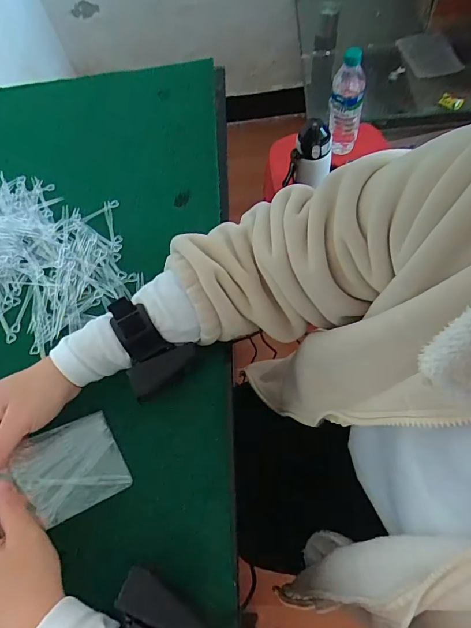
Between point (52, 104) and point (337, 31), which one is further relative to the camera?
point (337, 31)

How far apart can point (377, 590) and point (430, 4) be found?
4.290ft

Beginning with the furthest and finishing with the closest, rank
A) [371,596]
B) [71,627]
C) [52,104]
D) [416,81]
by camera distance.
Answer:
[416,81] → [52,104] → [371,596] → [71,627]

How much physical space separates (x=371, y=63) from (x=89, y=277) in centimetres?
104.8

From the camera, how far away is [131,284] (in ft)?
1.551

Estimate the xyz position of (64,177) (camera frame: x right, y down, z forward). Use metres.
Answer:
(-0.382, -0.305, 0.879)

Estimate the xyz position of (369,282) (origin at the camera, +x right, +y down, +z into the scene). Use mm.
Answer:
(104, -24, 306)

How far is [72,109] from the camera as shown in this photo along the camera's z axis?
72.0cm

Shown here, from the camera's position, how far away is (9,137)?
77.1cm

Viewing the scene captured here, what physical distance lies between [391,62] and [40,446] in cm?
131.3

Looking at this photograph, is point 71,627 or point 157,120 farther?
point 157,120

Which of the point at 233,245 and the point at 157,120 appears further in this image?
the point at 157,120

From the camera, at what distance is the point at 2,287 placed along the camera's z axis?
1.582ft

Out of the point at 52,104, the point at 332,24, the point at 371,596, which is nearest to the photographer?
the point at 371,596

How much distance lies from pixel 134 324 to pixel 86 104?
21.25 inches

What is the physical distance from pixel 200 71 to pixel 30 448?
23.76 inches

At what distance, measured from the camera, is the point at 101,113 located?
28.67 inches

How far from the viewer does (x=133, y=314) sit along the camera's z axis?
0.375 metres

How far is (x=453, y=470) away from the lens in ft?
0.859

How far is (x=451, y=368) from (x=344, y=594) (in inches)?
11.67

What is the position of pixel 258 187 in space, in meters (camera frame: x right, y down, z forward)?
(0.083, -0.463, 1.439)

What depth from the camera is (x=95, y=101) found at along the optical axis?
0.698 meters

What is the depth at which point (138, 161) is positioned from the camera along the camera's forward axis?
0.854 m
